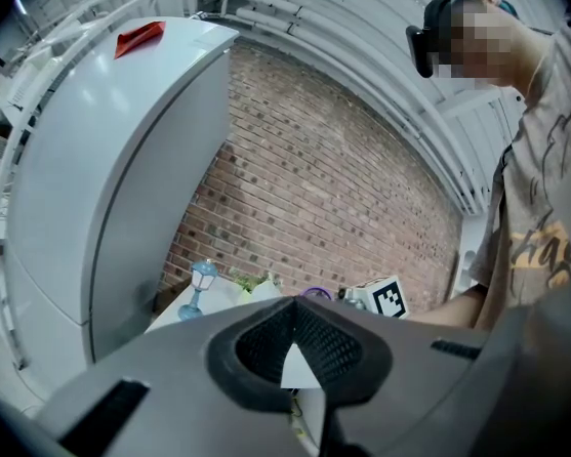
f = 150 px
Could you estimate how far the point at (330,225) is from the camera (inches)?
Roughly 39 inches
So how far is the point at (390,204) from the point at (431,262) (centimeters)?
Roughly 104 centimeters
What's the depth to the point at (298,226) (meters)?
Roughly 0.92 meters
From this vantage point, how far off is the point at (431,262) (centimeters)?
Roughly 136 centimeters
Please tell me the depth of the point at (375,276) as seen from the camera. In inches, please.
Roughly 43 inches
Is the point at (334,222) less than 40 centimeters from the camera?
No
